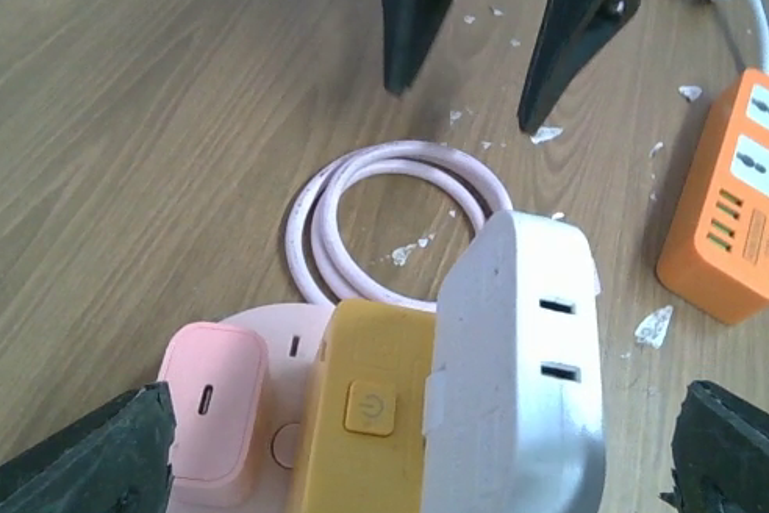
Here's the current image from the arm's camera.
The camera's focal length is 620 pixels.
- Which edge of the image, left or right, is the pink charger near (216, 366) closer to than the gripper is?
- left
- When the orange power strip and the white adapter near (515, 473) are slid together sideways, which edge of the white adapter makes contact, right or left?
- right
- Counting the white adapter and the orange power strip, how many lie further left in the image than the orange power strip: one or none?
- one
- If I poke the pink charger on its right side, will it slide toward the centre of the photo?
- no
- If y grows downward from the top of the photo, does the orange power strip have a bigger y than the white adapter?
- no
